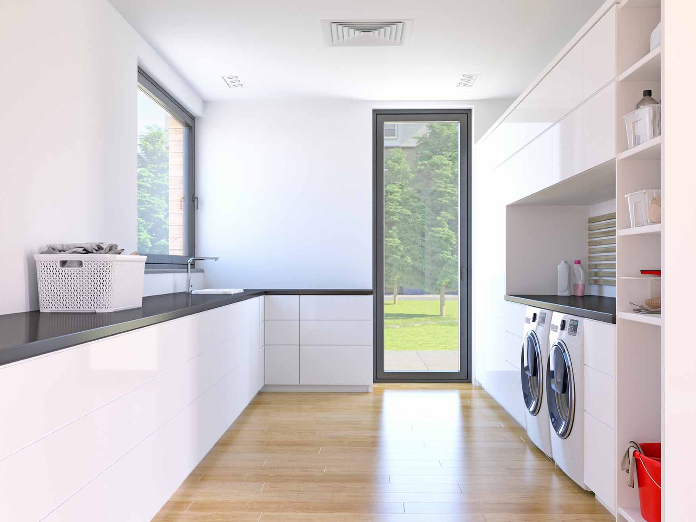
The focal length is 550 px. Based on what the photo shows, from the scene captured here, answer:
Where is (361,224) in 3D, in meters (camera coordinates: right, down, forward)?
(0.12, -0.32, 4.95)

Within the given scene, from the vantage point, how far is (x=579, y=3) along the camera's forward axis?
304cm

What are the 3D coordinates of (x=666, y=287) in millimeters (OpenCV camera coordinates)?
(999, 84, 1742)

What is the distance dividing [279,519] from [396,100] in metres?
3.69

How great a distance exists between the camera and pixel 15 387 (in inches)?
47.3

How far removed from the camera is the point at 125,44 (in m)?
3.26

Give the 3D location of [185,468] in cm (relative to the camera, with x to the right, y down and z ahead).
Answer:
(-72, 91, 241)

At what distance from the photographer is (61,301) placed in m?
2.20

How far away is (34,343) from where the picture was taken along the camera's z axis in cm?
127

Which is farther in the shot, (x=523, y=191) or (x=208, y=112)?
(x=208, y=112)

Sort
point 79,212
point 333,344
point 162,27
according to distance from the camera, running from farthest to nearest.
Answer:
point 333,344, point 162,27, point 79,212

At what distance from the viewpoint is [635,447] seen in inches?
80.7

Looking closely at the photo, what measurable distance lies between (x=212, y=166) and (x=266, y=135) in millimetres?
556

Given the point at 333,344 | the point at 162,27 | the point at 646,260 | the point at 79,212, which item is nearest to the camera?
the point at 646,260

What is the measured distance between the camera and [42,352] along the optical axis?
4.31 ft

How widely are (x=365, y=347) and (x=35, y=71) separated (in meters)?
3.04

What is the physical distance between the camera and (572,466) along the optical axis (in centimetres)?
255

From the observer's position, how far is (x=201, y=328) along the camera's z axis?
2701 mm

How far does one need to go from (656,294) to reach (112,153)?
109 inches

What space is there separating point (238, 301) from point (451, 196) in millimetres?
2371

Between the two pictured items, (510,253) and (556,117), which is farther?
(510,253)

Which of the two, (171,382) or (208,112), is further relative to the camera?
(208,112)

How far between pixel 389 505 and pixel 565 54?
2.26m
